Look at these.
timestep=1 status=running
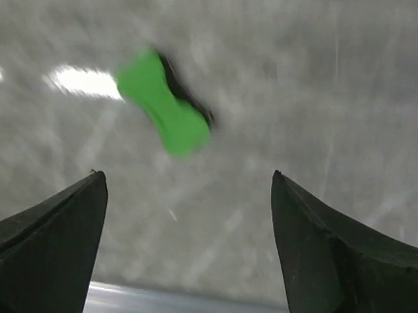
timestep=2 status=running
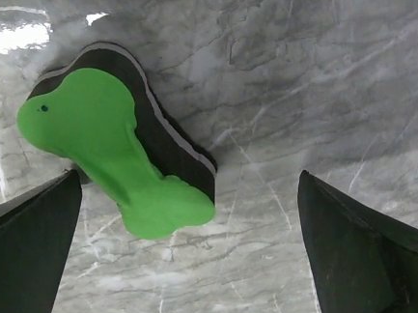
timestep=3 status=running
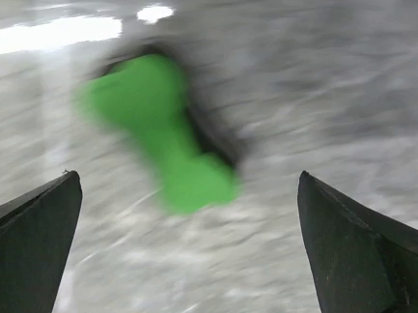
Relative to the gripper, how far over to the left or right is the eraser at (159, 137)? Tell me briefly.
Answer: 0.010m left or so.
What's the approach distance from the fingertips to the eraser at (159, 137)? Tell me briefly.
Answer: Around 0.007m forward.
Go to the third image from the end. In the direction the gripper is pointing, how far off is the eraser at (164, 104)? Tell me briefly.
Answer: Roughly 0.099m.
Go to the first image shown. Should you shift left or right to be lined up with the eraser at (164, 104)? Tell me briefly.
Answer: left
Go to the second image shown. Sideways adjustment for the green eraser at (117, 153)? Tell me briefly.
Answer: Best guess: 0.020m left.
